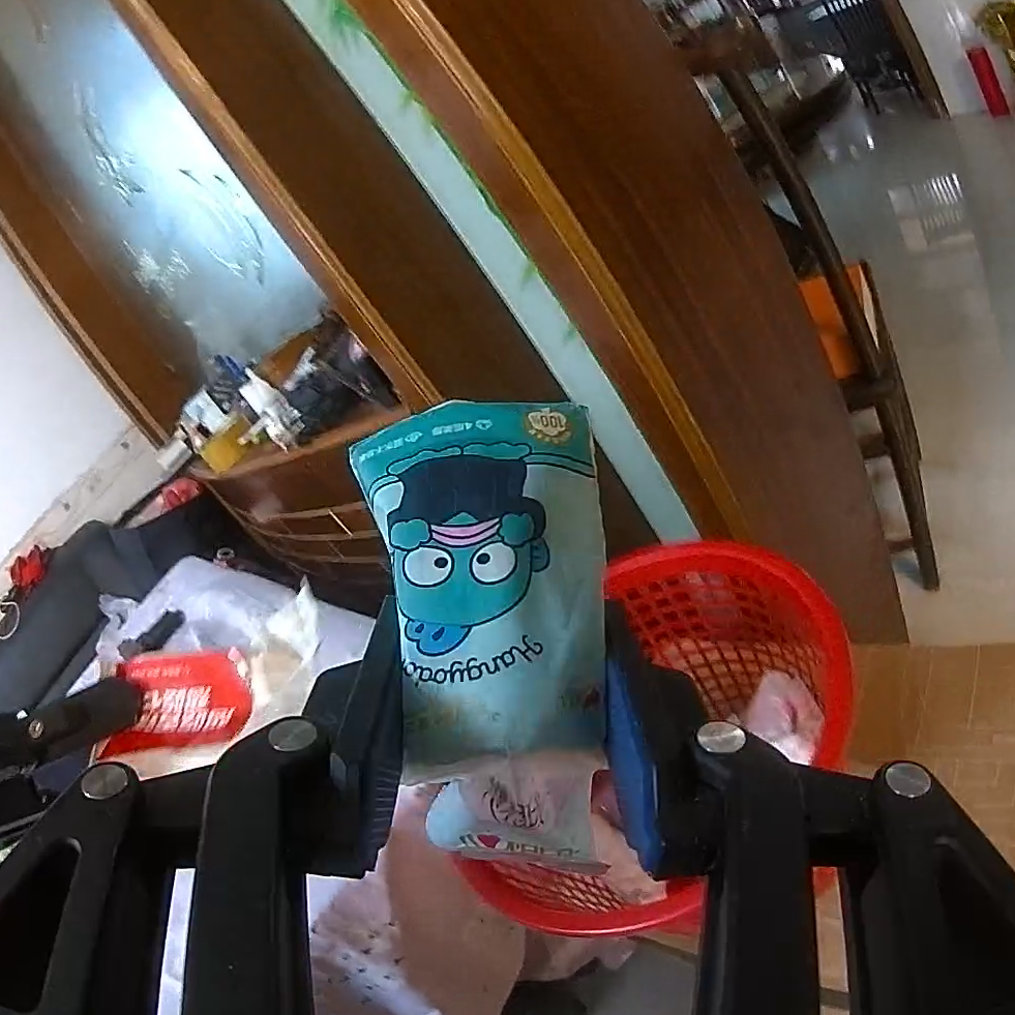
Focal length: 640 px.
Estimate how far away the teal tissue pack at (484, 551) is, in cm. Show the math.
Real size ~ 6.7 cm
Edges: (465, 401), (510, 754)
Apparent size = sqrt((510 - 465)**2 + (754 - 401)**2) = 356 px
Depth = focal length * real size / apparent size = 640 * 6.7 / 356 = 12.0 cm
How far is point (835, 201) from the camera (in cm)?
259.1
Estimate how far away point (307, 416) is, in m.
0.777
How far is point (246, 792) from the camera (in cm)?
7.3
